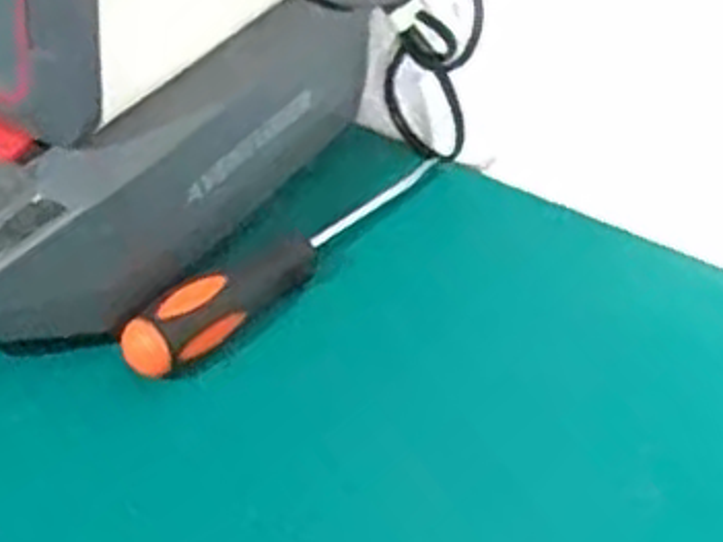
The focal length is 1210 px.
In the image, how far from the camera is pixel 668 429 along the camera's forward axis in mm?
540

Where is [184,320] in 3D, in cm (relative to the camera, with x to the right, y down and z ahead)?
(-6.6, 1.8, 44.3)

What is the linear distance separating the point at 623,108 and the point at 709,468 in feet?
1.36

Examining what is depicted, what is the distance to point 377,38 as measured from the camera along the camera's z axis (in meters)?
0.56

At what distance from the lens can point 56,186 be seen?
411mm

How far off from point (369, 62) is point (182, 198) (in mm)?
154

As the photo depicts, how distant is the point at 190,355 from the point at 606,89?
539 mm

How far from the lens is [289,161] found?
515 mm

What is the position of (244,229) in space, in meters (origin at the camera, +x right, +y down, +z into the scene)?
(-0.051, -0.018, 0.511)

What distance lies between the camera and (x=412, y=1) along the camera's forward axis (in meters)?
0.49

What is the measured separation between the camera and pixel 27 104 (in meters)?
0.41

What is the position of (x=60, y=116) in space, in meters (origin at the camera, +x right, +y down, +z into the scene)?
(-0.105, -0.054, 0.410)

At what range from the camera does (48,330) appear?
42.9cm

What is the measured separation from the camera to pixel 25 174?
0.42m

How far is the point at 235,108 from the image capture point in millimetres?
462
